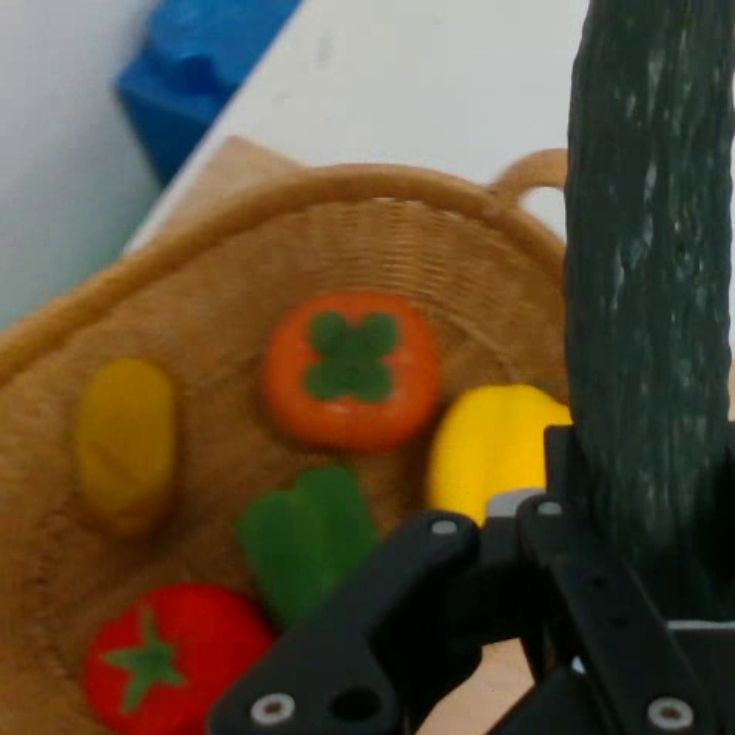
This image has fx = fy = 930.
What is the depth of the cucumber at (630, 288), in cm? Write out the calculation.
Real span ~ 3.0 cm
Endpoints: (565, 287), (727, 290)
Span in pixels = sqrt((727 - 565)**2 + (290 - 287)**2) = 162 px
Distance from the camera = focal length * real span / span in pixels = 930 * 3.0 / 162 = 17.2 cm
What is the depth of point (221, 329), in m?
0.521
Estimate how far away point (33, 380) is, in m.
0.471
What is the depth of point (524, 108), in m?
0.643
